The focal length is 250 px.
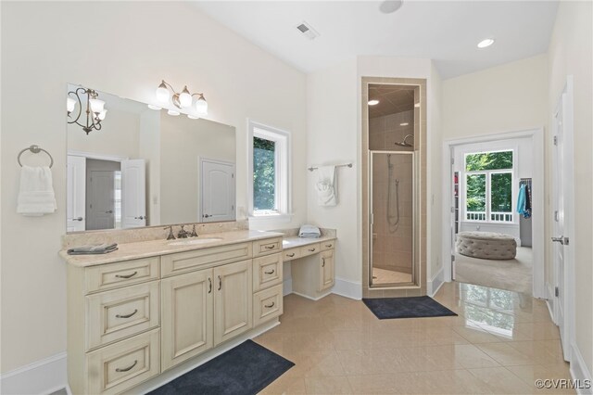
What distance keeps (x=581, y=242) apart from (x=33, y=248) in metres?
3.52

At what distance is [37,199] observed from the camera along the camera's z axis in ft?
5.22

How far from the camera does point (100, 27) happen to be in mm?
1910

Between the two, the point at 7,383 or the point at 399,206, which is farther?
the point at 399,206

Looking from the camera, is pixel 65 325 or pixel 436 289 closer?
pixel 65 325

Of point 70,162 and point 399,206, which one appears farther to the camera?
point 399,206

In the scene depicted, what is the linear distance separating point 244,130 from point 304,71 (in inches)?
59.5

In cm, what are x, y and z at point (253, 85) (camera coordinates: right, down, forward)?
(-52, -135, 307)

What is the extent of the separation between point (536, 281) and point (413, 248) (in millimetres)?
1543

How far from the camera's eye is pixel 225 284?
6.72ft

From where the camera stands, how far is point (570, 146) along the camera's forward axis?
182cm

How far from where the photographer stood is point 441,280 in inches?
150

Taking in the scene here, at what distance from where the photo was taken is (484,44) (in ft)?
10.0

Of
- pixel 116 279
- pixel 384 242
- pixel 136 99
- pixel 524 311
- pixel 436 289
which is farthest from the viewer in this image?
pixel 384 242

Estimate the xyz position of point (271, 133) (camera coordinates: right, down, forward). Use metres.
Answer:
(-0.33, -0.85, 3.34)

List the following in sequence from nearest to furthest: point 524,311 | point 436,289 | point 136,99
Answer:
point 136,99 < point 524,311 < point 436,289

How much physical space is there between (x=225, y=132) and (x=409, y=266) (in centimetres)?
322

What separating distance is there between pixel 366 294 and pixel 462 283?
1709 millimetres

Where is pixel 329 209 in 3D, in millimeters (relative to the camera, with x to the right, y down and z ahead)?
(458, 161, 3535)

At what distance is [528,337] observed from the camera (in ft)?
7.55

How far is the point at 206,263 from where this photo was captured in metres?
1.92

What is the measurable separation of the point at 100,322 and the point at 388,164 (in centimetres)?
367

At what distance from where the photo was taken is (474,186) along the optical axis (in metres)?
7.70
